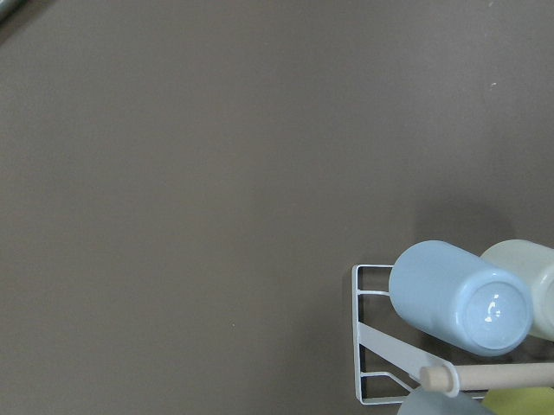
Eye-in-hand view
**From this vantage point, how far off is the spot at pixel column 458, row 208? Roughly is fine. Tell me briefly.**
The distance from the camera to the spot at pixel column 458, row 208 is 43 centimetres.

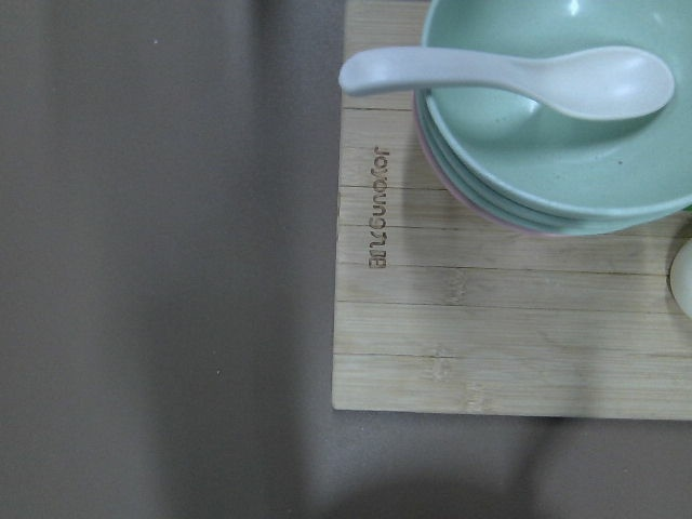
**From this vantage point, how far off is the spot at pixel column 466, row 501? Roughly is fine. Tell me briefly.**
The distance from the camera to the spot at pixel column 466, row 501 is 31 centimetres.

